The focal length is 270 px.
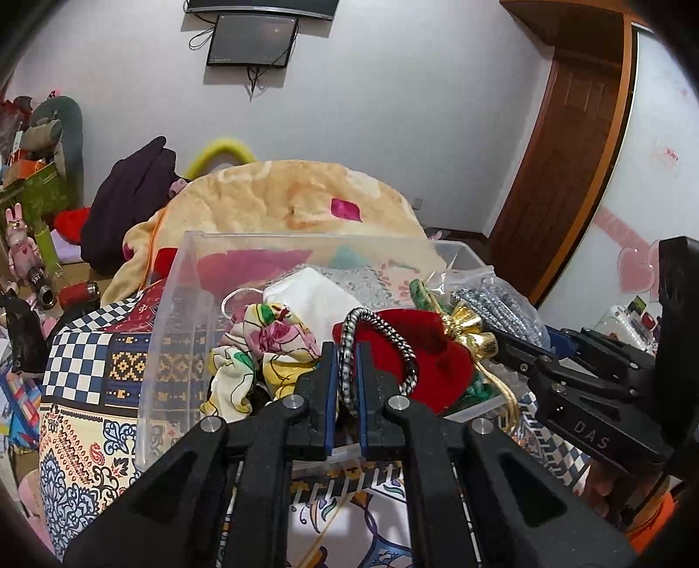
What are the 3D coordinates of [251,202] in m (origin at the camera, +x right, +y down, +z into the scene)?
(-0.244, -0.197, 0.614)

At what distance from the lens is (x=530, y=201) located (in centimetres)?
173.0

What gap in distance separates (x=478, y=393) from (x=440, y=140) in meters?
1.812

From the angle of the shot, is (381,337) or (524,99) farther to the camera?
(524,99)

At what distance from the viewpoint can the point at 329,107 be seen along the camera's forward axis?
4.003 ft

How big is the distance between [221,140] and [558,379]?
1518mm

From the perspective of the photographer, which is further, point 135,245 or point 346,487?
point 135,245

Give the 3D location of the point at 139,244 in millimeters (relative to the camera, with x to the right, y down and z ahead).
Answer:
(-440, -79, 429)

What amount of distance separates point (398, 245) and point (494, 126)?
202.7 cm

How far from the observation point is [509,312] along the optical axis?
0.521ft

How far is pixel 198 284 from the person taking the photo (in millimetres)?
191

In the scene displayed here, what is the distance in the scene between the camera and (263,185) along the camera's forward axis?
0.638 metres

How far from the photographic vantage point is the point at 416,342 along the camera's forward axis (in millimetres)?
153

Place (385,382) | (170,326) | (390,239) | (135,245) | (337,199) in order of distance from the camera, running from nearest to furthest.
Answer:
1. (385,382)
2. (170,326)
3. (390,239)
4. (135,245)
5. (337,199)

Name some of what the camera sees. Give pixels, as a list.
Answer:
- clear plastic bin [175, 306]

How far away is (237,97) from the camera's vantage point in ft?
3.359

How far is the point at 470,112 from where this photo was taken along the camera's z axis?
1.442 m
